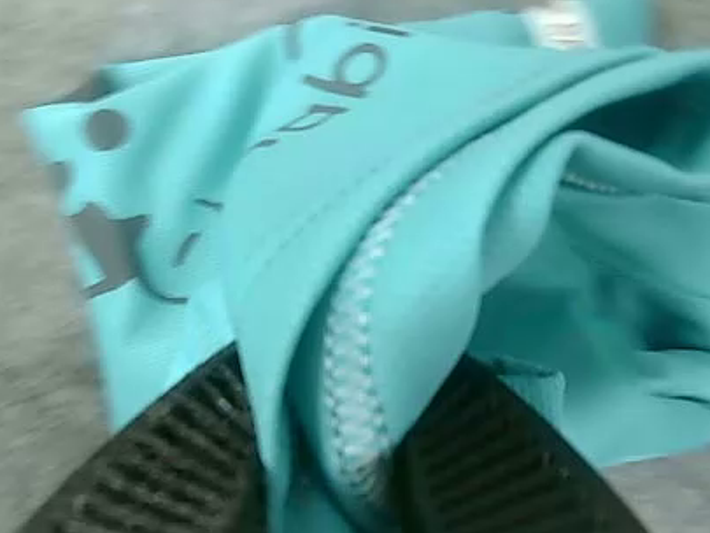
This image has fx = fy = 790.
Work out how much farther pixel x=81, y=41 lies from the camera than pixel x=437, y=418 does.
A) 3.8 centimeters
B) 6.1 centimeters
C) 9.9 centimeters
C) 9.9 centimeters

For pixel x=76, y=197 and pixel x=630, y=528, how much farther from the camera is the first?
A) 5.9 centimeters
B) 40.5 centimeters
C) 21.3 centimeters
D) 11.2 centimeters
D) 11.2 centimeters

If you measured straight from pixel x=616, y=479 to pixel x=42, y=305 with a ruler, what would you get?
A) 23.6 centimeters
B) 15.8 centimeters
B) 15.8 centimeters

Which is closer to the camera if you compare pixel x=362, y=470 and pixel x=42, y=305?
A) pixel x=362, y=470
B) pixel x=42, y=305
A) pixel x=362, y=470

Please tell me the depth of pixel x=616, y=479 as seen from the camera.
A) 37.3 centimeters
B) 20.3 centimeters
B) 20.3 centimeters

